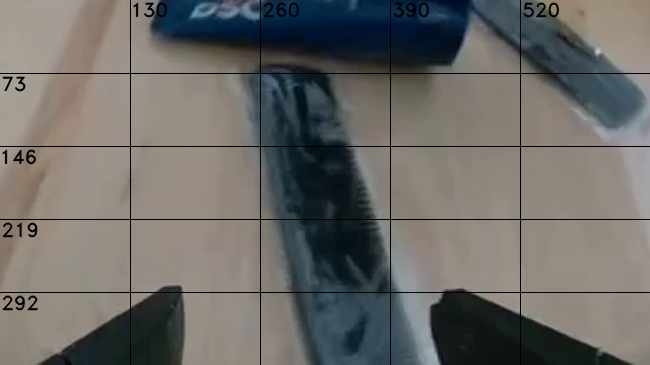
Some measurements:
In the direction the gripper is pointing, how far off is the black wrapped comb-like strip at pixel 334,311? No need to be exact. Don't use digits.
Three centimetres

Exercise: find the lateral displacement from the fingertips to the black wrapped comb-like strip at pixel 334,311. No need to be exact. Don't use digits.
Right: one centimetre

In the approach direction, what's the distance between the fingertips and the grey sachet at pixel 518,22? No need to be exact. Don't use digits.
Fourteen centimetres

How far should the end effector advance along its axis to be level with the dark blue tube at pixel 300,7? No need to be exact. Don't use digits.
Nine centimetres

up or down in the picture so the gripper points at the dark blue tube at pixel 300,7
Up

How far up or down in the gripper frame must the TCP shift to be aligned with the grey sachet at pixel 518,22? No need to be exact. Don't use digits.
Up: five centimetres

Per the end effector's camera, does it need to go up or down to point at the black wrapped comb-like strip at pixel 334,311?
Down

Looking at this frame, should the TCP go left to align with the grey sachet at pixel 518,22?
No

